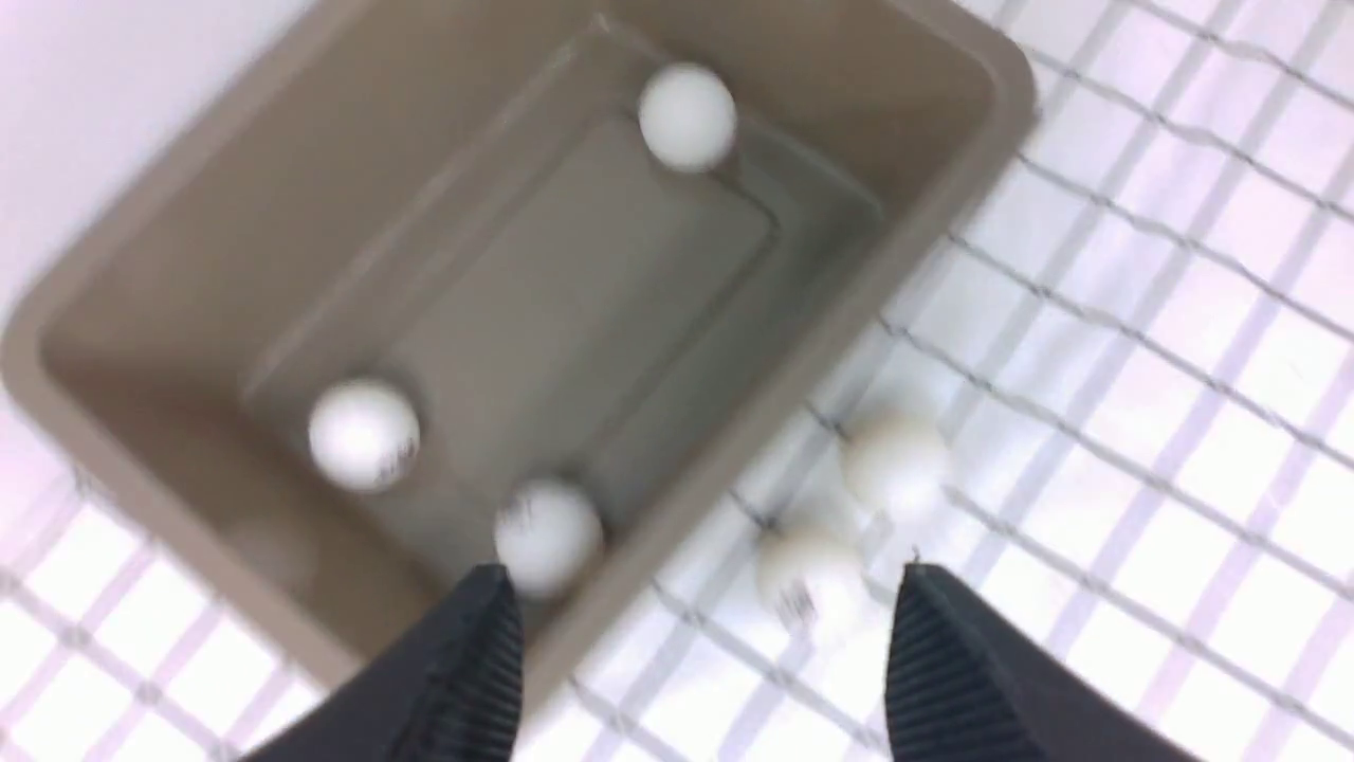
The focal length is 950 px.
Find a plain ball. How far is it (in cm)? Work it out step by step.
Position in the image: (689, 112)
Opposite edges: (688, 64), (688, 171)
Size in pixels = 171 - 64 = 107 px
Real size ≈ 4.3 cm
Depth = focal length * real size / size in pixels = 950 * 4.3 / 107 = 38.2 cm
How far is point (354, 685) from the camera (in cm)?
8.6
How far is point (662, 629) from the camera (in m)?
0.364
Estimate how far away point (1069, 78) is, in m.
0.411
